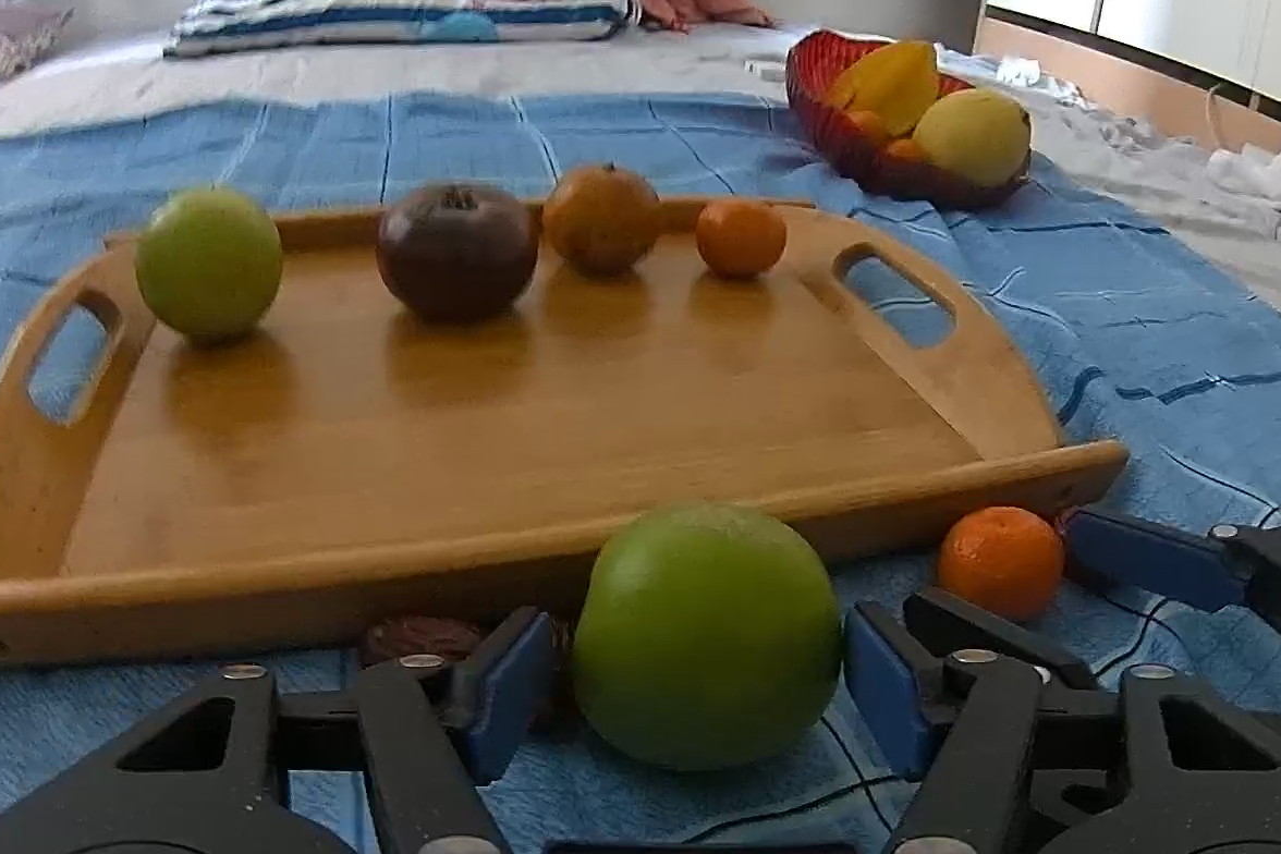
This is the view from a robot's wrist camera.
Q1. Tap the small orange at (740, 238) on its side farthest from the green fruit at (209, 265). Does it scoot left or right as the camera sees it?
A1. left

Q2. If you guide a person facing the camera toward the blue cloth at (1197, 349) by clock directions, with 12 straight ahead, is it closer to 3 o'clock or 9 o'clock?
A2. 9 o'clock

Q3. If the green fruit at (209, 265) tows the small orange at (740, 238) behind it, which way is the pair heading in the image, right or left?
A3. left

